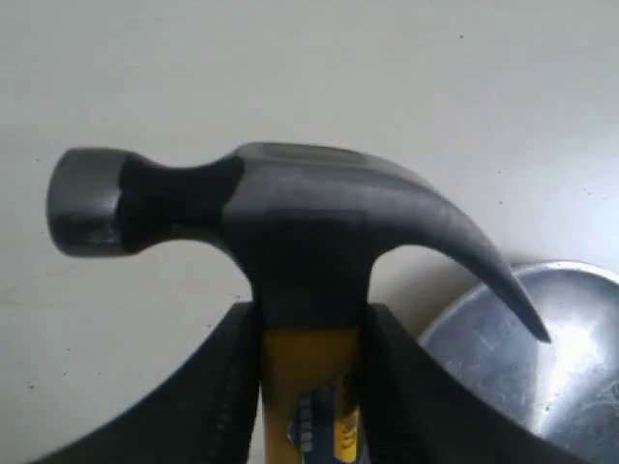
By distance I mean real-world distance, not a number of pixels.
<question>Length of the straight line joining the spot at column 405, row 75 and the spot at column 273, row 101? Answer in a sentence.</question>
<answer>In the real scene, the spot at column 405, row 75 and the spot at column 273, row 101 are separated by 6.3 centimetres, point to point.</answer>
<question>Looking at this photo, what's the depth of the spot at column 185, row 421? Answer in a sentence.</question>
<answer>From where the picture was taken, the spot at column 185, row 421 is about 6.8 centimetres away.</answer>
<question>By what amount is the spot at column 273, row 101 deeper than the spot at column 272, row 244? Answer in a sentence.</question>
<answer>The extra depth of the spot at column 273, row 101 over the spot at column 272, row 244 is 11.3 centimetres.</answer>
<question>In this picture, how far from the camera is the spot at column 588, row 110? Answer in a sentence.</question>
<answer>The camera is separated from the spot at column 588, row 110 by 25.0 centimetres.</answer>
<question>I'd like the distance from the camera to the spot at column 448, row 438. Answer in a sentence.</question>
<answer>The spot at column 448, row 438 has a depth from the camera of 6.4 centimetres.</answer>
